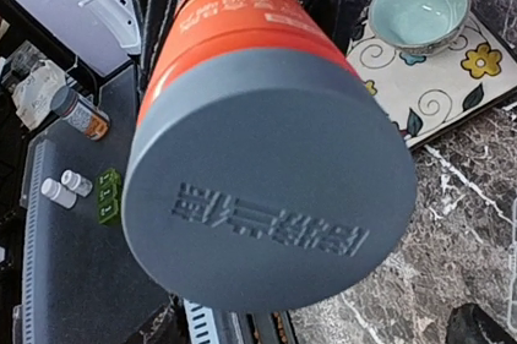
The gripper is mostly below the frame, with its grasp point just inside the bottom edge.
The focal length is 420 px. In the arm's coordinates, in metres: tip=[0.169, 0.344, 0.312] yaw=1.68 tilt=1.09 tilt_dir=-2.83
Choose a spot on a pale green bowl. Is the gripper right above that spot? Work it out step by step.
Pale green bowl: at (418, 14)
Going straight down, the gripper lands at: (317, 329)
Error right in the picture: about 0.031 m
Error up in the picture: about 0.369 m
Picture right, in the arm's axes = (cos(yaw), sin(yaw)) = (cos(1.68), sin(1.68)) = (-0.109, 0.994)
Picture up, in the arm's axes = (-sin(yaw), cos(yaw)) = (-0.994, -0.109)
Move = error right * picture right + error up * picture up = 0.031 * (-0.109, 0.994) + 0.369 * (-0.994, -0.109) = (-0.370, -0.009) m
Goal = tip + move = (0.169, 0.344) + (-0.370, -0.009) = (-0.201, 0.335) m
Length of the move = sqrt((-0.370)^2 + (-0.009)^2) = 0.370 m
Lined up (within 0.02 m)? 0.370 >= 0.02, so no
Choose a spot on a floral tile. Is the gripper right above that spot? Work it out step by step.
Floral tile: at (431, 93)
Going straight down, the gripper lands at: (317, 329)
Error right in the picture: about 0.025 m
Error up in the picture: about 0.274 m
Picture right, in the arm's axes = (cos(yaw), sin(yaw)) = (cos(1.68), sin(1.68)) = (-0.109, 0.994)
Picture up, in the arm's axes = (-sin(yaw), cos(yaw)) = (-0.994, -0.109)
Move = error right * picture right + error up * picture up = 0.025 * (-0.109, 0.994) + 0.274 * (-0.994, -0.109) = (-0.275, -0.005) m
Goal = tip + move = (0.169, 0.344) + (-0.275, -0.005) = (-0.106, 0.339) m
Length of the move = sqrt((-0.275)^2 + (-0.005)^2) = 0.275 m
Lined up (within 0.02 m)? 0.275 >= 0.02, so no
